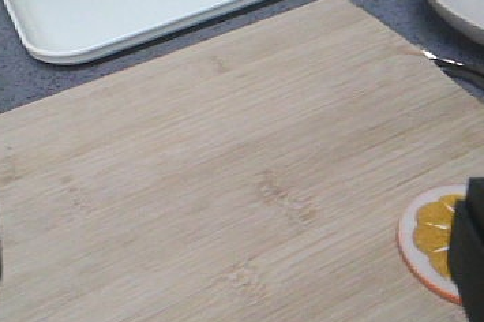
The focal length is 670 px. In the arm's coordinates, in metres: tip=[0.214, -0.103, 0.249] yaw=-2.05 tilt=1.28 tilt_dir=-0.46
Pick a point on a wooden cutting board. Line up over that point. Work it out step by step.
Wooden cutting board: pixel (202, 201)
Spot straight below the gripper: below the image
Error right in the image ≈ -0.011 m
Error up in the image ≈ 0.124 m
Image right, in the arm's axes = (cos(yaw), sin(yaw)) = (cos(-2.05), sin(-2.05)) = (-0.461, -0.887)
Image up, in the arm's axes = (-sin(yaw), cos(yaw)) = (0.887, -0.461)
Move = error right · image right + error up · image up = -0.011 · (-0.461, -0.887) + 0.124 · (0.887, -0.461) = (0.115, -0.047) m
New position = tip + move = (0.214, -0.103) + (0.115, -0.047) = (0.329, -0.150) m
Length of the move = √(0.115² + (-0.047)²) = 0.124 m
Lined up already (within 0.02 m)? 0.124 ≥ 0.02, so no
